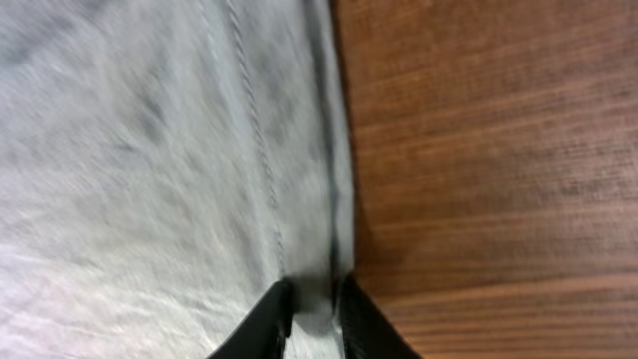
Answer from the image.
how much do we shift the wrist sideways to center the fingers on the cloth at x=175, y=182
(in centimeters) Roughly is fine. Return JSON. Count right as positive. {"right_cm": -4}
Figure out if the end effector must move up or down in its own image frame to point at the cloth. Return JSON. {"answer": "up"}
